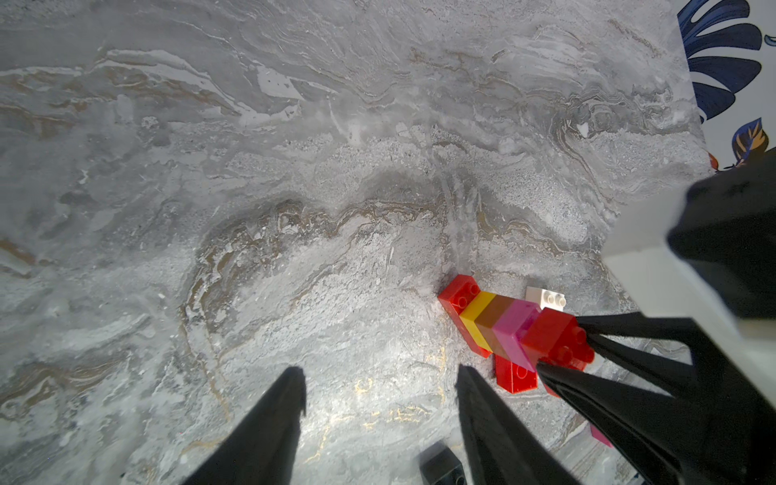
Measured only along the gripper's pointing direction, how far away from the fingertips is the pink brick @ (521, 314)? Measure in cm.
9.1
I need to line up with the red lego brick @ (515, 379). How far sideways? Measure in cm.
12.3 to the right
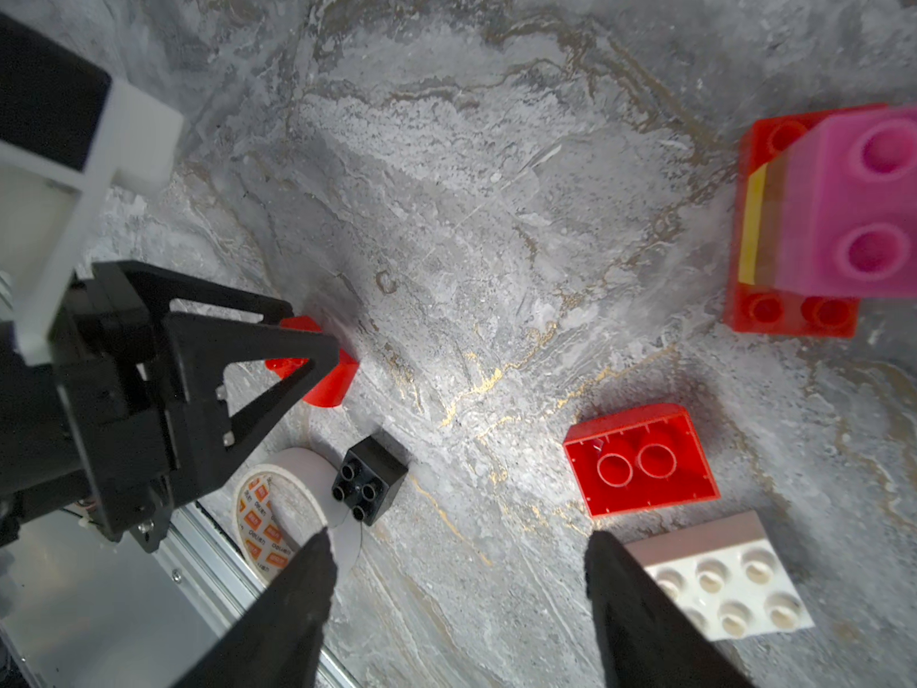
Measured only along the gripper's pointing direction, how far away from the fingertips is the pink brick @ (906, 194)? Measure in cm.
0.9
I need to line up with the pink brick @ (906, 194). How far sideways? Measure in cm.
7.7 to the right
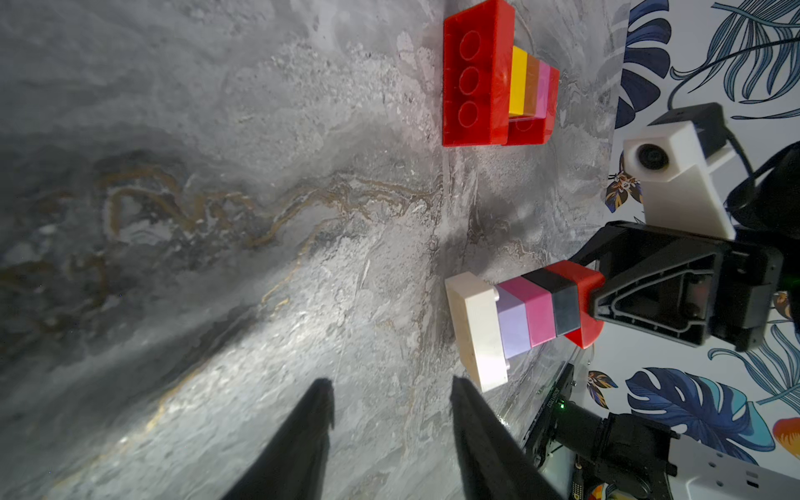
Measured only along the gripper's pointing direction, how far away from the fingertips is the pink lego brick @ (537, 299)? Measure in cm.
7.7
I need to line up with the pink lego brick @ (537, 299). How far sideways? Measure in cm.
9.0 to the right
